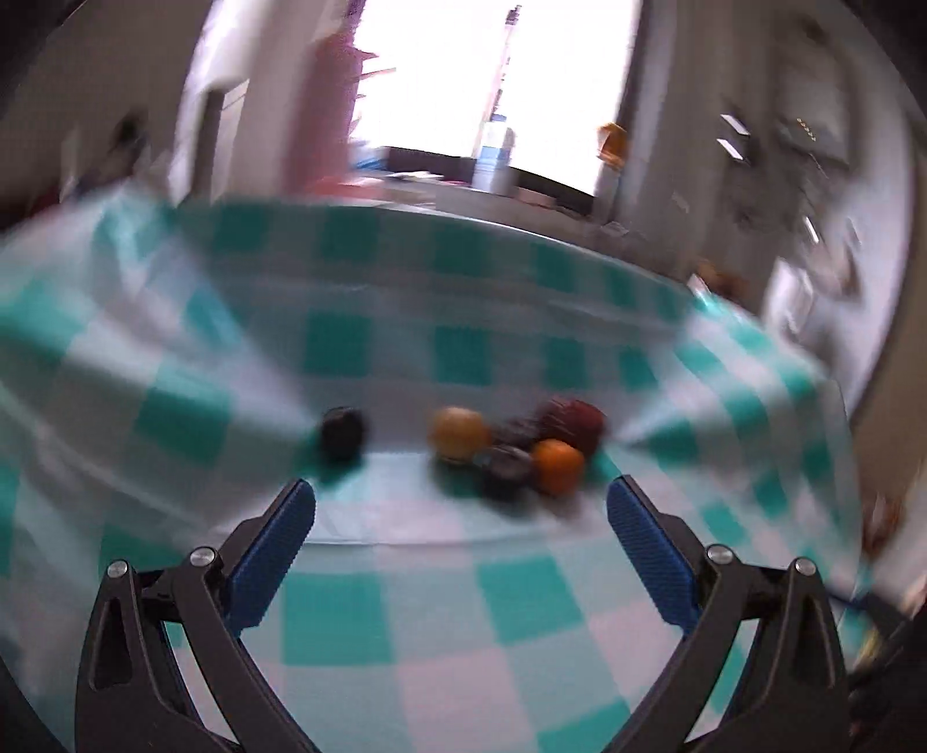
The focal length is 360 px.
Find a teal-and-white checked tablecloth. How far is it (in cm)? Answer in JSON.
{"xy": [405, 625], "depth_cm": 15.6}
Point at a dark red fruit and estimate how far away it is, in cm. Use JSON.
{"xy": [573, 422], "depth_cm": 28.5}
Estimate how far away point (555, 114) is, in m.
0.92
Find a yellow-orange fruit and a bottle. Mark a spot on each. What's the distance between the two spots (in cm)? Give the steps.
Yellow-orange fruit: at (458, 433), depth ≈ 25.7 cm
Bottle: at (493, 156), depth ≈ 87.1 cm
Offset across the image ≈ 68.6 cm
Depth offset = 87.1 - 25.7 = 61.4 cm
Total distance = sqrt(offset across the image^2 + depth offset^2) = sqrt(68.6^2 + 61.4^2) = 92.1 cm
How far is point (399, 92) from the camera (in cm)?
80.4
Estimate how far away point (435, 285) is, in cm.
33.5
